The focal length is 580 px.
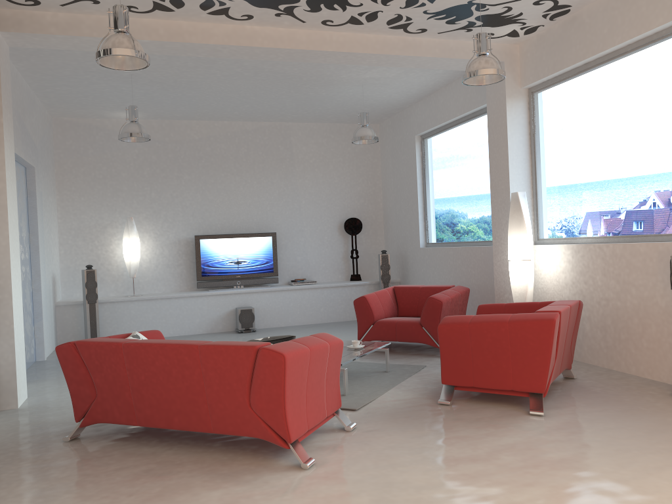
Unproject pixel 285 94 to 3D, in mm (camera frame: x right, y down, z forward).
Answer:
(-732, -2263, 8380)

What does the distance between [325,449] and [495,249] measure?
401cm

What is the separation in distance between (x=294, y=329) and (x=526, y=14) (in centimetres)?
561

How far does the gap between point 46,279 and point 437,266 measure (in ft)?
18.2

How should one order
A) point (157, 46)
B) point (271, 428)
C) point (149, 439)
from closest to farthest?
point (271, 428), point (149, 439), point (157, 46)

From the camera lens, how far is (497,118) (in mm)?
6804

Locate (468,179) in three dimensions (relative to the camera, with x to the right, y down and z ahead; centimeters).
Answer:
(184, -101, 811)

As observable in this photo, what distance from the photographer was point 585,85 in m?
5.87

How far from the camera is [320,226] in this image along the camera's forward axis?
10.4m

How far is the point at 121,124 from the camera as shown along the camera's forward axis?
30.9ft

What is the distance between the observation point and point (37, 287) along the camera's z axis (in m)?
7.43

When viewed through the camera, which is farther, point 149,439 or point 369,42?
point 369,42

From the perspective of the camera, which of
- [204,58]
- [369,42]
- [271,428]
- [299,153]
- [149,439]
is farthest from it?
[299,153]

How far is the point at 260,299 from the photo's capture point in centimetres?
949

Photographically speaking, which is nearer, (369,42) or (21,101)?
(369,42)

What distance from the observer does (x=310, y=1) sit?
206 inches

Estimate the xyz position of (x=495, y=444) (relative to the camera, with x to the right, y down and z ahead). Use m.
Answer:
(1.01, 1.22, 3.67)

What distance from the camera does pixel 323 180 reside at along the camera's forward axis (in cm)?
1044

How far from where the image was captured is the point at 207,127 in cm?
983

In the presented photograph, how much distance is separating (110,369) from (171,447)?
66 centimetres

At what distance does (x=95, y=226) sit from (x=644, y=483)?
847 cm

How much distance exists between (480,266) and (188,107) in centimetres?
495
